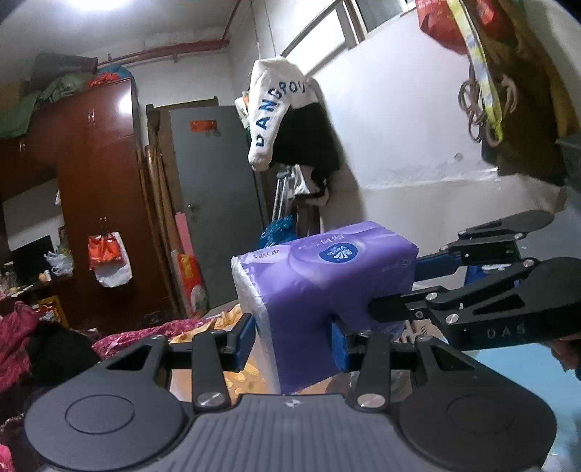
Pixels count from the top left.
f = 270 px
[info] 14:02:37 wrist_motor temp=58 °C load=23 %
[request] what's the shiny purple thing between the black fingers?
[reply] it's a purple plastic packet with a blue oval logo on it.
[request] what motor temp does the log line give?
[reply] 58 °c
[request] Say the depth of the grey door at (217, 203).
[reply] 2.48 m
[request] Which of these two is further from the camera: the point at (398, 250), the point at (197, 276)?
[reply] the point at (197, 276)
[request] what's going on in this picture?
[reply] a black gripper is holding a shiny purple packet in a cluttered room, with bags and clothes hanging around and a second black arm on the right.
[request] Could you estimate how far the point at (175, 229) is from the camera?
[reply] 2.41 m
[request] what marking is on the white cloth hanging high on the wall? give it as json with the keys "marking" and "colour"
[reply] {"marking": "printed lettering", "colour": "dark"}
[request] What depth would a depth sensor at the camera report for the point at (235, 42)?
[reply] 2.11 m
